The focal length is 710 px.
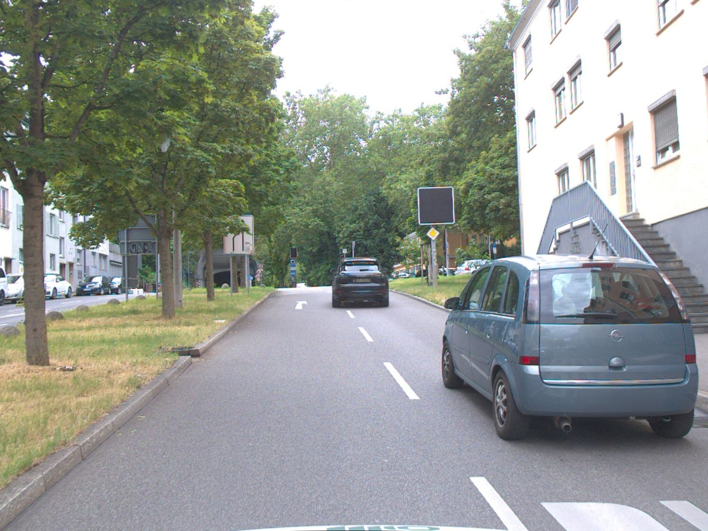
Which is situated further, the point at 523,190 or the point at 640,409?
the point at 523,190

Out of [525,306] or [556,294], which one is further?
[525,306]

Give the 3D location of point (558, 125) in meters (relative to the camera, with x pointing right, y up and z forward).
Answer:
(6.86, 4.47, 24.10)

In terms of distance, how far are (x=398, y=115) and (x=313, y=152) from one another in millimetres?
12209

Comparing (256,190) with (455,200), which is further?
(455,200)

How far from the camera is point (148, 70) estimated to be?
348 inches

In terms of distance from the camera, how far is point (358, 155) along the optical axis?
2979 inches

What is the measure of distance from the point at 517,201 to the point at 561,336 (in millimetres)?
25377

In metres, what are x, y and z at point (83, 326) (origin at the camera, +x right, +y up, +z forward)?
(-6.11, -1.32, 16.07)

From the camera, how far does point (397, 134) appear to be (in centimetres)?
6810

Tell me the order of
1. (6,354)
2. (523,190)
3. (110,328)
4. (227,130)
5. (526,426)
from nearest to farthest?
(526,426) < (6,354) < (110,328) < (227,130) < (523,190)

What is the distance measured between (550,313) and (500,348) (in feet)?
3.81

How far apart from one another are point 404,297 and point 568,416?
978 inches

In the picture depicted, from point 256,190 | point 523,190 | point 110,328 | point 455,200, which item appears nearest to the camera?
point 110,328

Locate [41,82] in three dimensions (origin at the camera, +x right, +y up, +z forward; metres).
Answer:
(-3.96, 2.21, 8.99)

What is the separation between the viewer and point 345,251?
70.1 meters

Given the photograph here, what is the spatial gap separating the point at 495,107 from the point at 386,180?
34.3 m

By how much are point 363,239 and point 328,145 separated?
9.84 meters

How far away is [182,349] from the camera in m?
11.7

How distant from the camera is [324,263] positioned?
74.4m

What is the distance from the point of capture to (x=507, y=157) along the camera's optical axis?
102ft

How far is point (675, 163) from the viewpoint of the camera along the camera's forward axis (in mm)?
15604

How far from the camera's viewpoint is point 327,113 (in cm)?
7027
